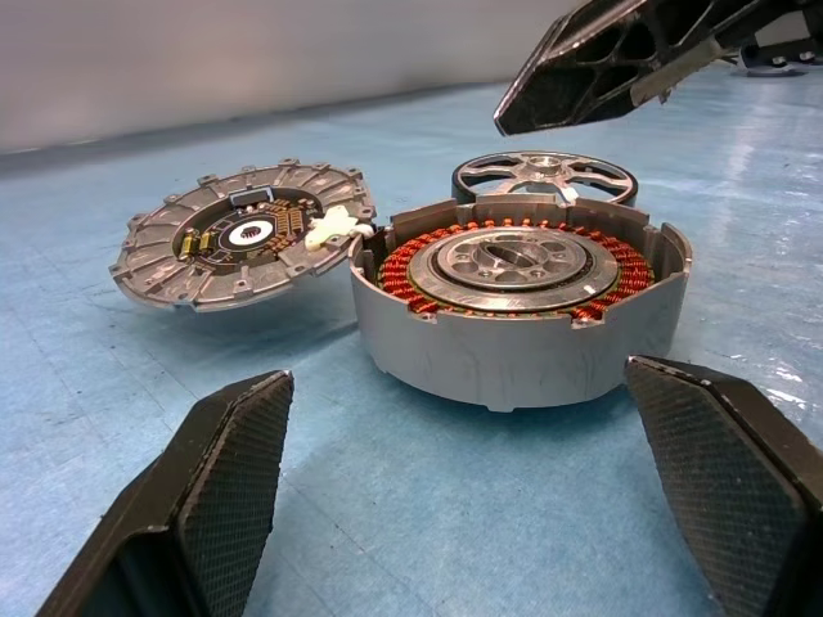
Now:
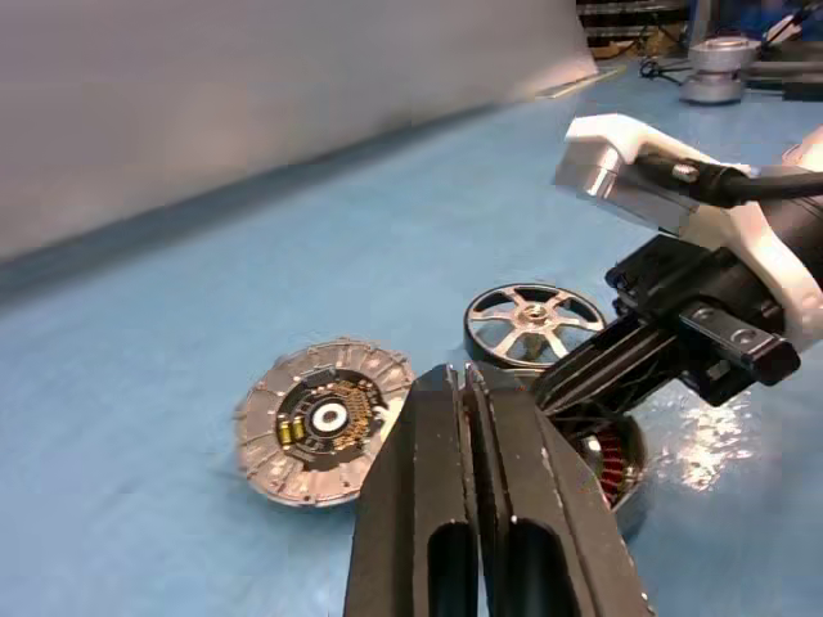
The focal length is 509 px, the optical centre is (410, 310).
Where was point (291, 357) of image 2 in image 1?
[222, 179]
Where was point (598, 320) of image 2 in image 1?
[626, 179]
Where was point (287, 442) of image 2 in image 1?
[186, 252]
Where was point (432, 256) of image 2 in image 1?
[434, 159]
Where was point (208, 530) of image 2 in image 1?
[60, 353]
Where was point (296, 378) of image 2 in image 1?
[221, 196]
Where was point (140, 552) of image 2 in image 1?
out of view
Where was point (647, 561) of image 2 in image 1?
hidden
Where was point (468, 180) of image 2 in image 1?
[488, 116]
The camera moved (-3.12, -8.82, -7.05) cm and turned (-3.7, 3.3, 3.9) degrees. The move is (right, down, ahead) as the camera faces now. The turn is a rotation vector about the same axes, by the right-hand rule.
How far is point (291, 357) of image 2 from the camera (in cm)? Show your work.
Match in image 1: (222, 179)
Lens distortion: small
Corrected for the turn = (222, 179) rotated by (3.7, -3.3, -3.9) degrees = (174, 154)
Shift in y = 154 - 357 = -203 px
Pixels from centre = 154 - 310 = -156 px
Depth = (focal length * move down - pixels from centre * move ahead) / shift = (509 * (-8.82) - (-156) * (-7.05)) / (-203) = (-4489.38 - 1099.8) / (-203) = -5589.18 / (-203) = 27.5 cm
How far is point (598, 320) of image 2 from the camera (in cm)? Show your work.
Match in image 1: (626, 179)
Lens distortion: small
Corrected for the turn = (626, 179) rotated by (3.7, -3.3, -3.9) degrees = (586, 133)
Shift in y = 133 - 320 = -187 px
Pixels from centre = 133 - 310 = -177 px
Depth = (focal length * move down - pixels from centre * move ahead) / shift = (509 * (-8.82) - (-177) * (-7.05)) / (-187) = (-4489.38 - 1247.85) / (-187) = -5737.23 / (-187) = 30.7 cm
